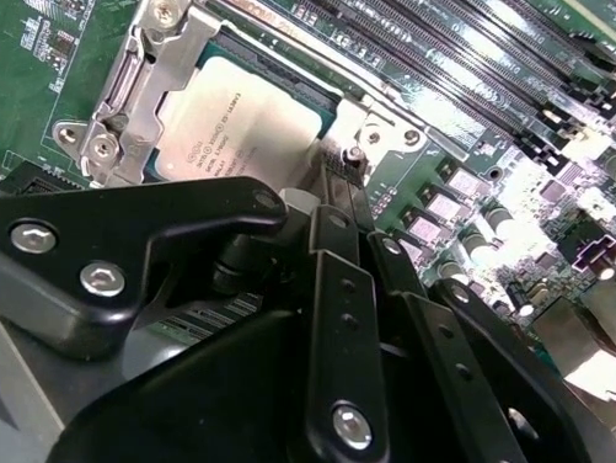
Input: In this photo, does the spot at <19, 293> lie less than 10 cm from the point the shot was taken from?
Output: yes
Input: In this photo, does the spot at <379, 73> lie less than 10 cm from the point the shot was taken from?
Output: no
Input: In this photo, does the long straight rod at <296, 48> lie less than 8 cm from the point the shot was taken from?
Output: no
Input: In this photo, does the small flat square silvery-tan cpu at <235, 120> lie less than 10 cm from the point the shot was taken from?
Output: no
